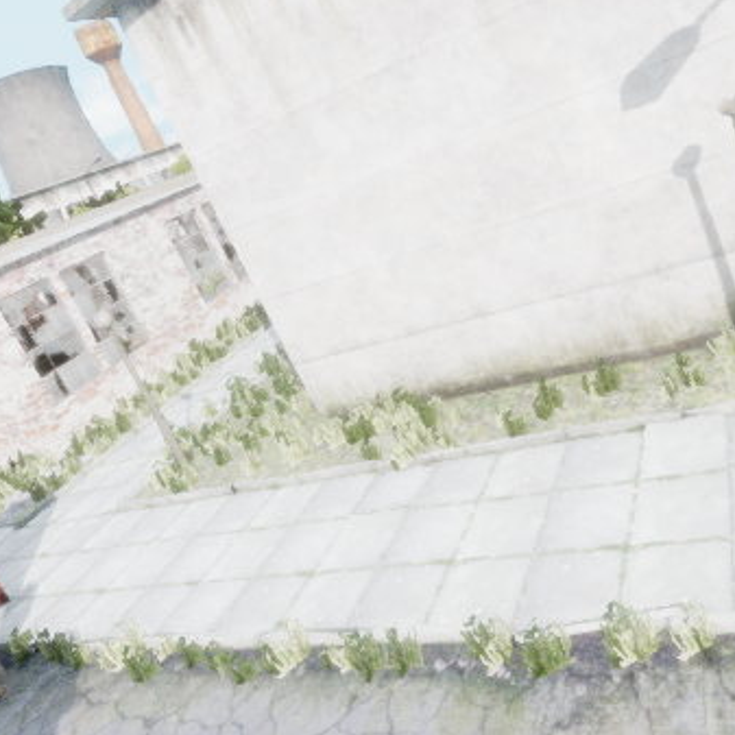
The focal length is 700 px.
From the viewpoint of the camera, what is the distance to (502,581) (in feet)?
24.5

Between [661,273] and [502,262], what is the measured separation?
7.50 ft

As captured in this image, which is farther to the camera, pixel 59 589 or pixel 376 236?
pixel 59 589

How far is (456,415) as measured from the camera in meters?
11.0

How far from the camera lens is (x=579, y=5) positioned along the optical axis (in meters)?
7.92

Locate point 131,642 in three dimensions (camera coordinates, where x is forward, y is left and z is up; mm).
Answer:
(9521, 2780, -3216)

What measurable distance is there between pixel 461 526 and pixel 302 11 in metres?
7.34

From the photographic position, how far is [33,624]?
38.3 feet

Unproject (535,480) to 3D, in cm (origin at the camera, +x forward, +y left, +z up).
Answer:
(870, -208, -134)

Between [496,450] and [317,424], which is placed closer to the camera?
[496,450]

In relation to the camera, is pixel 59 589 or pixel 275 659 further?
pixel 59 589

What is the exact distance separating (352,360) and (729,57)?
756 centimetres

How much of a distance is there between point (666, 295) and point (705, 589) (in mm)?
4507

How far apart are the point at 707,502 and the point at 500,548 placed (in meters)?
2.24

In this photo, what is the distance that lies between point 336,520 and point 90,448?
9.89 m

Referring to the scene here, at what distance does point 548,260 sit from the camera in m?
9.85

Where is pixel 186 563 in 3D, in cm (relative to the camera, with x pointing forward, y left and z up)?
(1111, 255, -273)

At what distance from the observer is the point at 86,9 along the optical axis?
1059cm

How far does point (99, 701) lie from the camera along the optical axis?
9.13m

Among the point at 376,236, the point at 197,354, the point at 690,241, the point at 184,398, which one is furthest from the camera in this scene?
the point at 197,354

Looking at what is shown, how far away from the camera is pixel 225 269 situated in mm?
25975

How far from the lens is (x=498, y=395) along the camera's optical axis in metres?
11.2

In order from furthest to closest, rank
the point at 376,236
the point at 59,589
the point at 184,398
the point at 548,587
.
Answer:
the point at 184,398 > the point at 59,589 > the point at 376,236 > the point at 548,587
